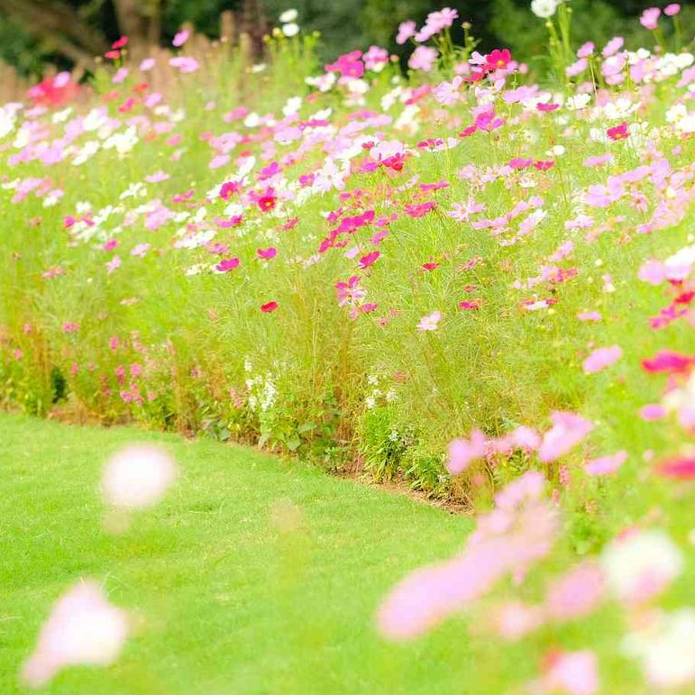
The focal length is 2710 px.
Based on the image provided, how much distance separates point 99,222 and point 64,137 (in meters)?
2.82

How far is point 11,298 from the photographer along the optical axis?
46.1 feet

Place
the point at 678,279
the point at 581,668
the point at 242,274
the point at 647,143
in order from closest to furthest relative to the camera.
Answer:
the point at 581,668
the point at 678,279
the point at 647,143
the point at 242,274

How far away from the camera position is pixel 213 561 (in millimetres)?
8716

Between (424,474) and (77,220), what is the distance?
12.4 ft

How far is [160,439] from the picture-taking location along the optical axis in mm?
12314

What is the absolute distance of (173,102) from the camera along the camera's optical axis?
17149 mm

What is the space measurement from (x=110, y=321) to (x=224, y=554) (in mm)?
4896

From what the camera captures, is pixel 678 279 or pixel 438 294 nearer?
pixel 678 279

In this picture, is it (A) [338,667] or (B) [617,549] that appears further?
(A) [338,667]

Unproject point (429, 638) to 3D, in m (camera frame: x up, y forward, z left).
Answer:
(-0.72, 6.68, -0.20)

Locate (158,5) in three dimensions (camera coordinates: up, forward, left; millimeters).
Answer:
(4514, 35768, 2501)

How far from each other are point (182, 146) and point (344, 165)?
5.43 m

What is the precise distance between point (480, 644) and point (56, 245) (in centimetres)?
855

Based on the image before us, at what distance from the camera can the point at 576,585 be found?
3307 millimetres

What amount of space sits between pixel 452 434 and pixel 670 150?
1311 mm

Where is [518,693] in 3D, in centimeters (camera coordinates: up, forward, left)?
(-46, 357, -23)

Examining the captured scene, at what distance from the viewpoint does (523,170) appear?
10.2 m

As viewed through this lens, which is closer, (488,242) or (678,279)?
(678,279)

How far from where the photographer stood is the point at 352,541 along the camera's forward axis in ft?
29.1

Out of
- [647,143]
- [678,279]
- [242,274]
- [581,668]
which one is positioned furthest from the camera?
[242,274]

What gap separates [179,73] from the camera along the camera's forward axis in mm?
18899

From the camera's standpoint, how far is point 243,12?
24521 millimetres
